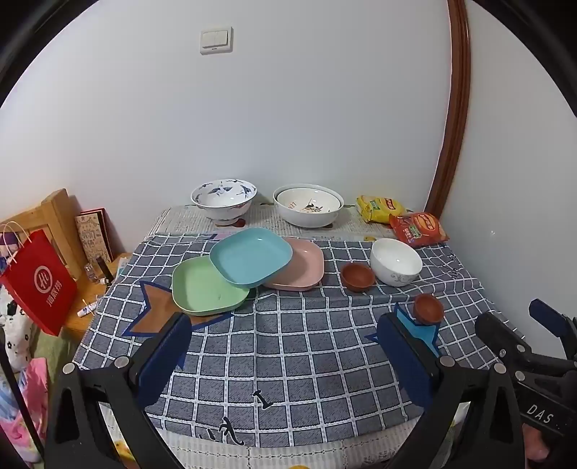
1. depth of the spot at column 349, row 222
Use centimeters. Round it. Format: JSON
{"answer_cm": 64}
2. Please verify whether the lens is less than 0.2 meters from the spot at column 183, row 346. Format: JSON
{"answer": true}
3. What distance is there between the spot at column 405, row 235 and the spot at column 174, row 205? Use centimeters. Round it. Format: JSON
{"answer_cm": 71}
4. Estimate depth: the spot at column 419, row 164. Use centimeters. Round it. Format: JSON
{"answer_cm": 66}
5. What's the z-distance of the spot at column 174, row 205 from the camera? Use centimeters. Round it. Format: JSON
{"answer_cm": 67}
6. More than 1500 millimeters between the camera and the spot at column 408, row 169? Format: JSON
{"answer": false}
